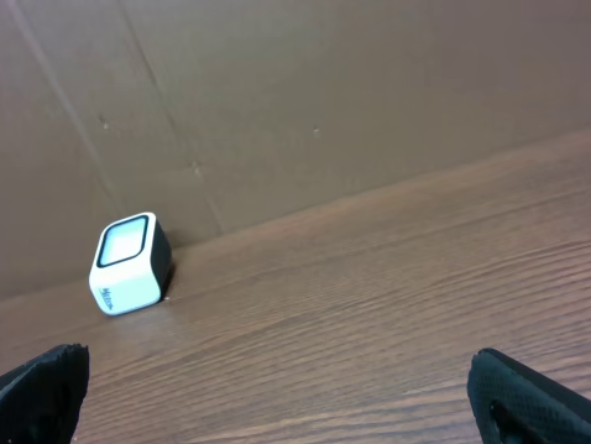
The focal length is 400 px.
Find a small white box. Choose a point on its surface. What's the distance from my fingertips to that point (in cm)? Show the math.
Where the fingertips would meet: at (278, 368), depth ≈ 9.5 cm
Small white box: at (132, 260), depth ≈ 51.7 cm
Forward = object depth - fingertip depth = 51.7 - 9.5 = 42.2 cm
Right of the fingertips ≈ -18.9 cm
Down from the fingertips ≈ 1.6 cm
Total distance = sqrt(forward^2 + right^2 + down^2) = sqrt(42.2^2 + (-18.9)^2 + 1.6^2) = 46.3 cm
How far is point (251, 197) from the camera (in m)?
0.63
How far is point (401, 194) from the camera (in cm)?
57.1
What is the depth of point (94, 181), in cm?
62.7
